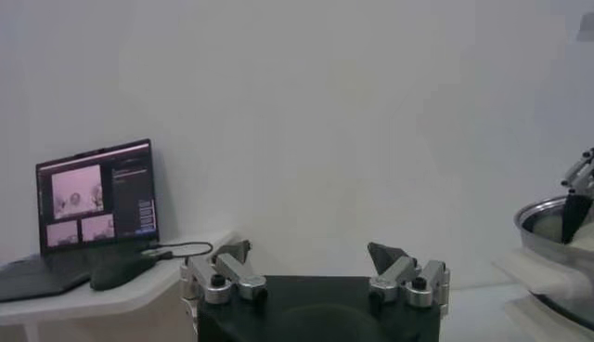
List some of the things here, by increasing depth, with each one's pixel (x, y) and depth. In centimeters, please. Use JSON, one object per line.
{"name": "silver metal pan", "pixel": [580, 310], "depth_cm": 27.6}
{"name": "black computer mouse", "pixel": [111, 274], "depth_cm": 46.9}
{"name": "black laptop", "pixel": [95, 207], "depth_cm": 77.2}

